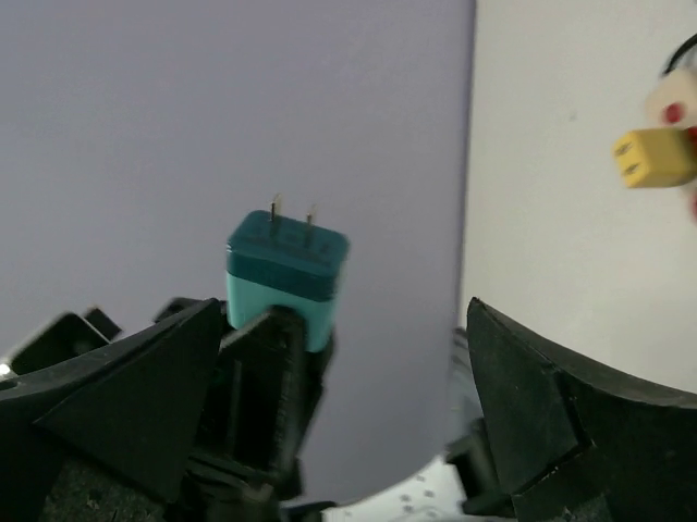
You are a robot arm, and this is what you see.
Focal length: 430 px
Starting at the camera, which would the arm touch after the longer straight move, the yellow plug at pixel (657, 158) or the teal two-port plug at pixel (286, 261)?
A) the yellow plug
B) the teal two-port plug
A

If the photo were rotated 90 degrees clockwise, would the yellow plug at pixel (657, 158) appear above or below the teal two-port plug at pixel (286, 261)?
A) above
B) below
B

Suppose the frame gets spun around a half turn. Would the teal two-port plug at pixel (286, 261) then be to the right or left of the yellow plug at pixel (657, 158)?
A) right
B) left
A

Would the yellow plug at pixel (657, 158) take up more of the picture if it were relocated to the teal two-port plug at pixel (286, 261)'s position?
A) yes
B) no
A

